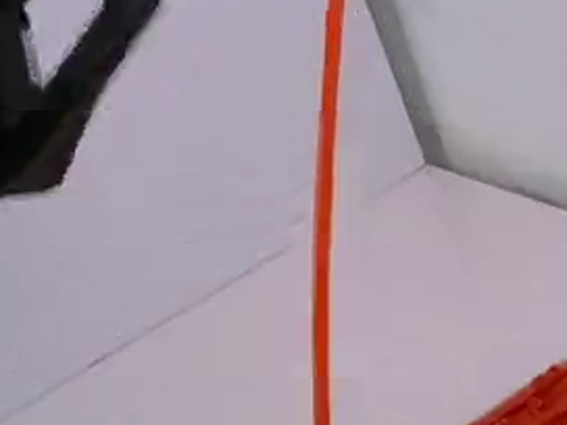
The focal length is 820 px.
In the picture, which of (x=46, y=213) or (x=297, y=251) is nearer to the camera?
(x=46, y=213)

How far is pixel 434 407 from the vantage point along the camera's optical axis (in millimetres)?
562

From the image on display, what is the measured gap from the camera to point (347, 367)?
2.143ft

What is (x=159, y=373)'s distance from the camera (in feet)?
2.521

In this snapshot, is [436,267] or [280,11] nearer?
[436,267]

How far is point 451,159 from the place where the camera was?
945 millimetres

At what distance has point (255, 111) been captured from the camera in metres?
0.861

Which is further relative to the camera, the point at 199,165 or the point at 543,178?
the point at 199,165

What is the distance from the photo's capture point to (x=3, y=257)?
79.7cm

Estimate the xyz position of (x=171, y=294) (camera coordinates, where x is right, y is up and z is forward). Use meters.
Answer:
(-0.116, -0.088, 0.864)

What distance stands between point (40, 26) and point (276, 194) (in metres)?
0.281

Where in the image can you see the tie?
[326,207]

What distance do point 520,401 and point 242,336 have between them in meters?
0.319

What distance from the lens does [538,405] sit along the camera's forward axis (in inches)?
19.85

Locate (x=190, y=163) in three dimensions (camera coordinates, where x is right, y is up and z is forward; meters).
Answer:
(-0.093, 0.047, 0.847)

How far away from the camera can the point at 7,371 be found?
0.818m

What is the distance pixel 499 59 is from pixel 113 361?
47.7cm

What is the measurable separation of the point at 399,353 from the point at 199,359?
0.693 ft
